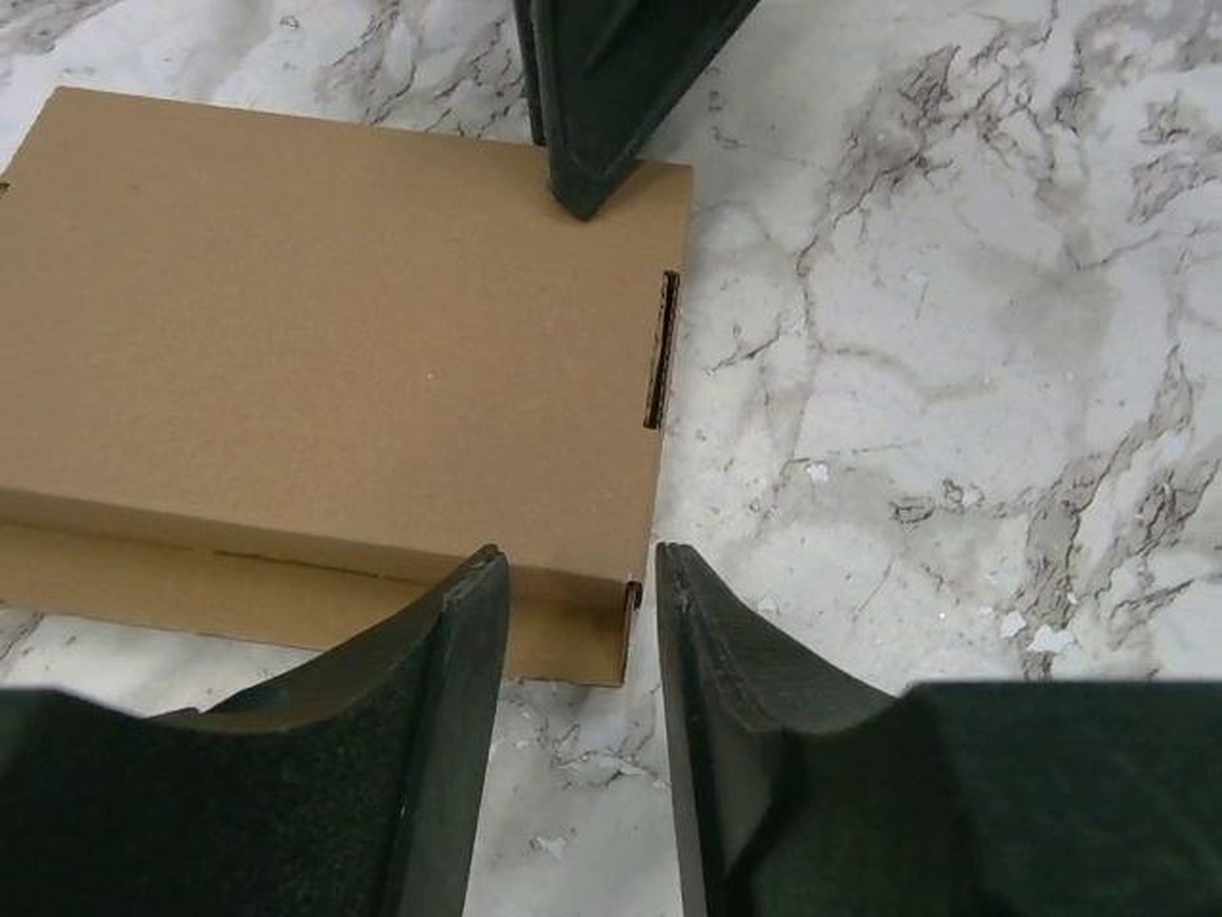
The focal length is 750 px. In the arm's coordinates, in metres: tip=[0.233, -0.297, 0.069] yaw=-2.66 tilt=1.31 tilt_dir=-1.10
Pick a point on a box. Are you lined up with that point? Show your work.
Box: pixel (319, 358)
Where the gripper would land, going straight down: (584, 612)
Gap right in the image: about -0.070 m
Gap up in the image: about 0.063 m
Image right, in the arm's axes = (cos(yaw), sin(yaw)) = (cos(-2.66), sin(-2.66)) = (-0.886, -0.463)
Image up, in the arm's axes = (-sin(yaw), cos(yaw)) = (0.463, -0.886)
Move = gap right * image right + gap up * image up = -0.070 * (-0.886, -0.463) + 0.063 * (0.463, -0.886) = (0.091, -0.023) m
New position = tip + move = (0.233, -0.297) + (0.091, -0.023) = (0.324, -0.320) m
Distance to move = sqrt(0.091^2 + (-0.023)^2) = 0.094 m
Lined up (within 0.02 m)? 0.094 >= 0.02, so no
